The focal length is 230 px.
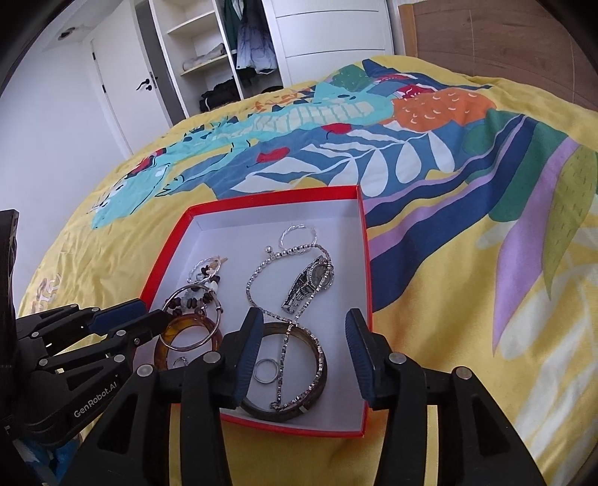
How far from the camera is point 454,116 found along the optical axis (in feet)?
0.892

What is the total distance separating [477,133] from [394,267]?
10.33 inches

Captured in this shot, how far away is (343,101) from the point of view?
57.5cm

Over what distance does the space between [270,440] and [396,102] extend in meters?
0.617

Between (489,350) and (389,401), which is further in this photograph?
(489,350)

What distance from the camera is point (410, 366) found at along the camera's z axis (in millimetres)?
70

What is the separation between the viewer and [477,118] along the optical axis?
234 mm

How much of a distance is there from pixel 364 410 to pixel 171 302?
19.7 centimetres

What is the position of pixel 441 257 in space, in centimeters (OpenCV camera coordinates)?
(11.1, 0.1, 16.4)

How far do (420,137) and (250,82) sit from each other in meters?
1.454

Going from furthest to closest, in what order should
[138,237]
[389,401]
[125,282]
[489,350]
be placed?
1. [138,237]
2. [125,282]
3. [489,350]
4. [389,401]

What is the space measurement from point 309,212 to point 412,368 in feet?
0.635

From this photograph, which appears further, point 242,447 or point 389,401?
point 242,447

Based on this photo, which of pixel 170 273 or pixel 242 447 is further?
pixel 170 273

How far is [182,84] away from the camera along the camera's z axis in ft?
3.430

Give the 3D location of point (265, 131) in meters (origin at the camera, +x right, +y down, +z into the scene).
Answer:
(-0.088, -0.283, 0.469)

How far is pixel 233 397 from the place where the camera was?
6.3cm

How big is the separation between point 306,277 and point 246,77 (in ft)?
5.112

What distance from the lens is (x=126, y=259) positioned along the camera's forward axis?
0.287 meters

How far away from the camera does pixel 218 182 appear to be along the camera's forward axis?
0.344m

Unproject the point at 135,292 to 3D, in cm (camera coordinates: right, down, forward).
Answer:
(-21.2, 4.7, 23.1)

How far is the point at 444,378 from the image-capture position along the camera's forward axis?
0.067 metres

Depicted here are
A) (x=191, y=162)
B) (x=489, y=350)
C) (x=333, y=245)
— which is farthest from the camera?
(x=191, y=162)
